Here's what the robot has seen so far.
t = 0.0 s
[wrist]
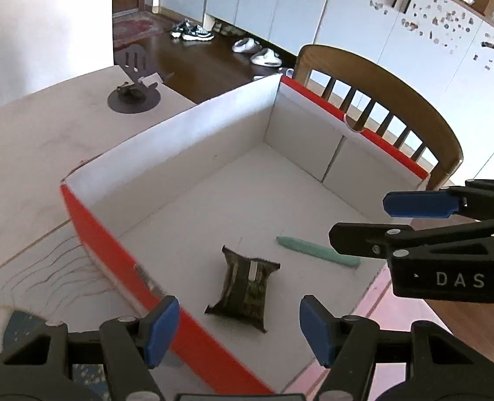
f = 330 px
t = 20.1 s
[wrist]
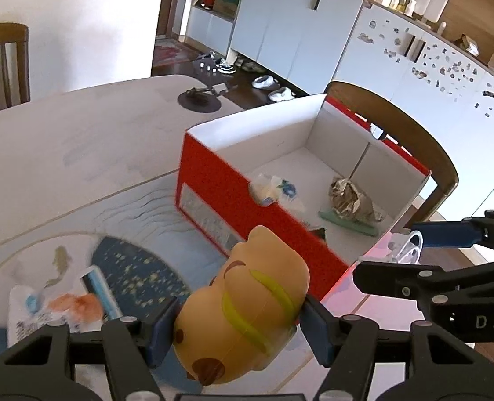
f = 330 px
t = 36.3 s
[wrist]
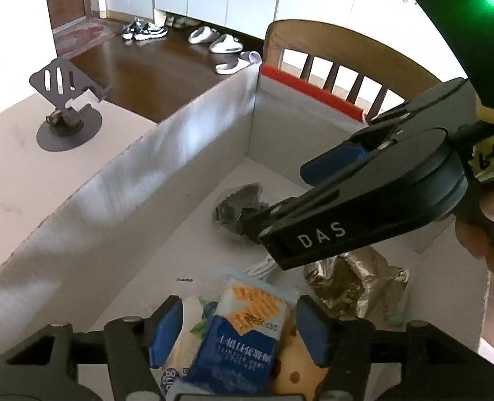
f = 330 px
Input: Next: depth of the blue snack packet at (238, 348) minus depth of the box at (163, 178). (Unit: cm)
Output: About -5.6 cm.
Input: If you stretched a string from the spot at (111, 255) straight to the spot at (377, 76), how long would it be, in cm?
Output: About 56.4 cm.
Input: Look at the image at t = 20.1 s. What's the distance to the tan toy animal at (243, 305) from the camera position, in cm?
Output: About 11.8 cm.
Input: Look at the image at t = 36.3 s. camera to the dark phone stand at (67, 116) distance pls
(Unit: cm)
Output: About 28.5 cm.
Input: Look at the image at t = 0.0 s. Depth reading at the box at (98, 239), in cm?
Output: About 21.5 cm.
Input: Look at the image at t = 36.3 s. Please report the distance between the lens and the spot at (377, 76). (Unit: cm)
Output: About 56.1 cm.
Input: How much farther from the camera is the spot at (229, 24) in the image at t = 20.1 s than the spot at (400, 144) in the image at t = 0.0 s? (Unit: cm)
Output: 175.6 cm.
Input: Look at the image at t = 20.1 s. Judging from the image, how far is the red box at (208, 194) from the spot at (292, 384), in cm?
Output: About 20.7 cm.
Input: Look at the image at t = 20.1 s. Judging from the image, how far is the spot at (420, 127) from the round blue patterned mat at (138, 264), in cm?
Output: About 75.3 cm.
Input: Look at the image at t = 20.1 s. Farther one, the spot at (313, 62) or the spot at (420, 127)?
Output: The spot at (313, 62).
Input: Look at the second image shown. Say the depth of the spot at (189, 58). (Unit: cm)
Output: About 261.6 cm.
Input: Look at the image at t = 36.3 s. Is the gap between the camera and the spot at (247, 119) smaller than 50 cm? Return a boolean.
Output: True
